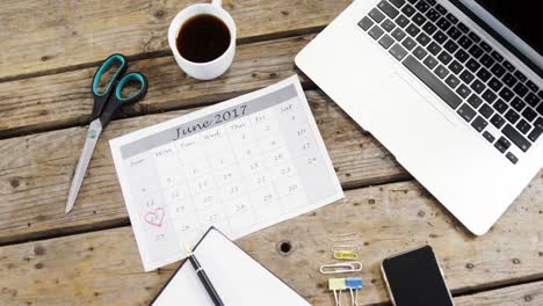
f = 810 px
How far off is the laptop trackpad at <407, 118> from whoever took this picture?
Close to 1044 mm.
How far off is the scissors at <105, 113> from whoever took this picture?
Close to 1070 mm.
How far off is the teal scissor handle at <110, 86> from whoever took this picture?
Close to 1078 mm.
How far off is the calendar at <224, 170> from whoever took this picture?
Close to 1059 mm.
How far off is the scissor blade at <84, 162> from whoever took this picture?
Close to 1059 mm.
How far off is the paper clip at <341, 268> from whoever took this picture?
Close to 1025 mm.
